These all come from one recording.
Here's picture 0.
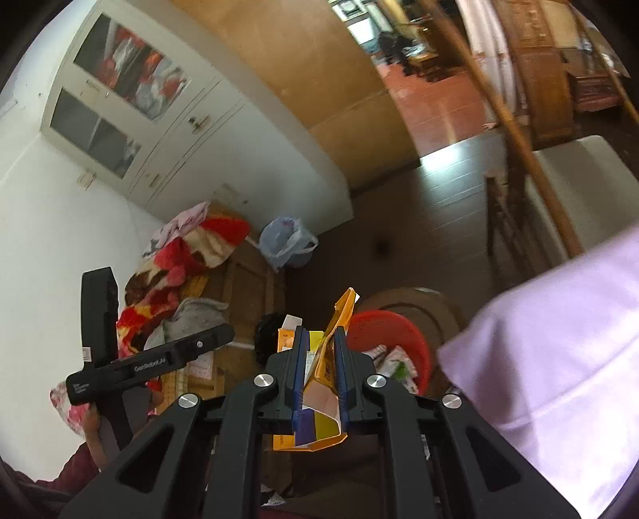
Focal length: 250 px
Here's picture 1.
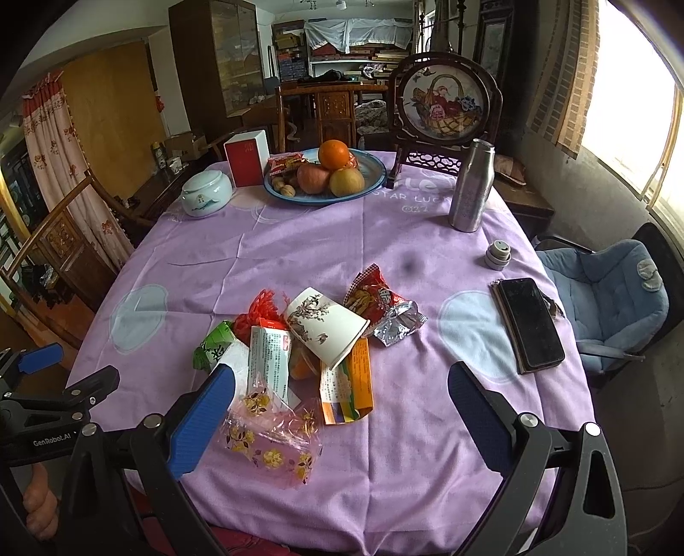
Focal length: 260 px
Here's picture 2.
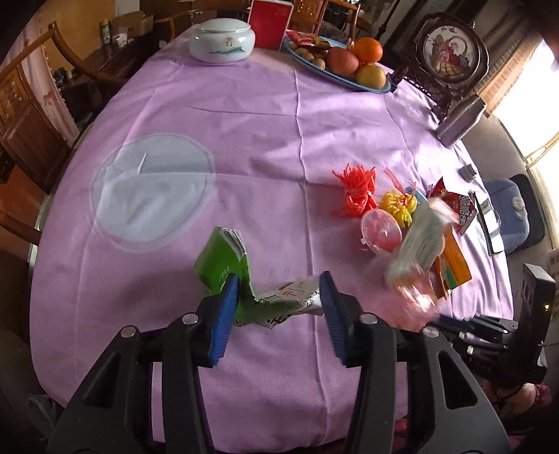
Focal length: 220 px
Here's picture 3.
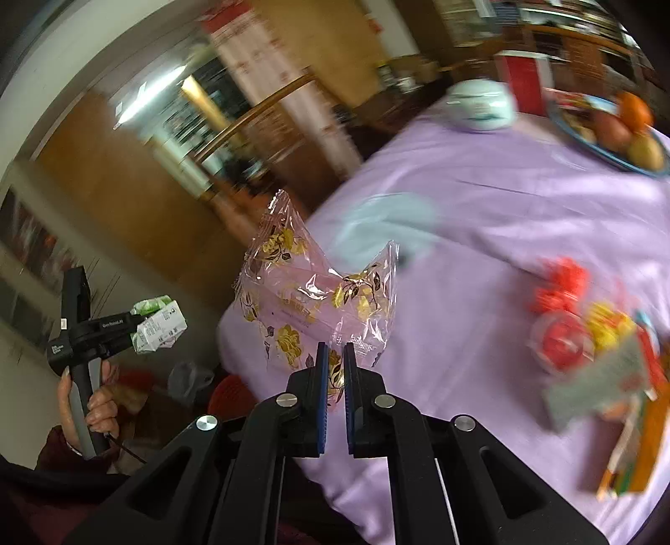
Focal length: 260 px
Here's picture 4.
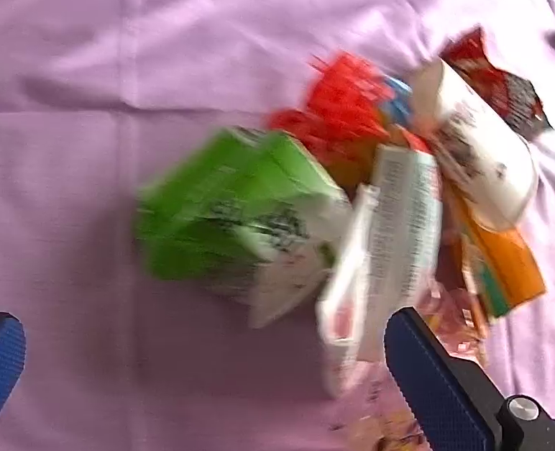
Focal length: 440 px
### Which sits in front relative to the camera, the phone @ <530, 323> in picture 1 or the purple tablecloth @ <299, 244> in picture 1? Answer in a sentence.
Between the phone @ <530, 323> in picture 1 and the purple tablecloth @ <299, 244> in picture 1, the one closer to the camera is the phone.

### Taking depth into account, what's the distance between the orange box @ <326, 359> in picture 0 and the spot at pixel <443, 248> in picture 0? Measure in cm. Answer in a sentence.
A straight line from the orange box @ <326, 359> in picture 0 to the spot at pixel <443, 248> in picture 0 would be 104.9 cm long.

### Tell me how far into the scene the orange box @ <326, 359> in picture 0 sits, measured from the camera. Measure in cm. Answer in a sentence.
The picture puts the orange box @ <326, 359> in picture 0 at a depth of 10.9 cm.

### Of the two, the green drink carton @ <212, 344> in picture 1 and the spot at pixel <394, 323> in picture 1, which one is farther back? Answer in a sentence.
As for the green drink carton @ <212, 344> in picture 1 and the spot at pixel <394, 323> in picture 1, the farther away is the spot at pixel <394, 323> in picture 1.

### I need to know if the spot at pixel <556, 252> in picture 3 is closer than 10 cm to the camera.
no

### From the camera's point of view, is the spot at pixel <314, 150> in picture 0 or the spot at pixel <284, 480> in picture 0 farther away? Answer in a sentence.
Of the spot at pixel <284, 480> in picture 0 and the spot at pixel <314, 150> in picture 0, the one with the larger depth is the spot at pixel <314, 150> in picture 0.

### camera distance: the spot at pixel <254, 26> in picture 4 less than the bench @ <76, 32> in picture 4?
no

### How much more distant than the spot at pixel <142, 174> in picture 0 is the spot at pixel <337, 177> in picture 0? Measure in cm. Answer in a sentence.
The front-to-back separation from the spot at pixel <142, 174> in picture 0 back to the spot at pixel <337, 177> in picture 0 is 49.5 cm.

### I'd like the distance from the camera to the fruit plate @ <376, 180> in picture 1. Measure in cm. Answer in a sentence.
The scene depth at the fruit plate @ <376, 180> in picture 1 is 58.2 cm.

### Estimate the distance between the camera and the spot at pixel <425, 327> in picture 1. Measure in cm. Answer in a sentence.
From where the picture was taken, the spot at pixel <425, 327> in picture 1 is about 34.9 cm away.

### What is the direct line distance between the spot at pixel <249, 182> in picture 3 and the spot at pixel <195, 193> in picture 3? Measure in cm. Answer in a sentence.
Going straight from the spot at pixel <249, 182> in picture 3 to the spot at pixel <195, 193> in picture 3 covers 210.3 cm.

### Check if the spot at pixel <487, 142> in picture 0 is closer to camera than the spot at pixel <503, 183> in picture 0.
no

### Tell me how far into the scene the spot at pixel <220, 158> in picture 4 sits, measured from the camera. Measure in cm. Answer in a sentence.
The distance between the lens and the spot at pixel <220, 158> in picture 4 is 19.4 cm.

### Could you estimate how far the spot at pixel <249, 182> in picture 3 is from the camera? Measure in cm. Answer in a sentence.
The camera's distance to the spot at pixel <249, 182> in picture 3 comes out to 324.6 cm.

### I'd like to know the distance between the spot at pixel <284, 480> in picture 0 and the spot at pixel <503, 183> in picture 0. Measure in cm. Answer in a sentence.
distance from the spot at pixel <284, 480> in picture 0 to the spot at pixel <503, 183> in picture 0 is roughly 140.8 cm

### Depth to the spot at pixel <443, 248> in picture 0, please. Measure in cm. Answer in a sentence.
The estimated depth of the spot at pixel <443, 248> in picture 0 from the camera is 99.7 cm.

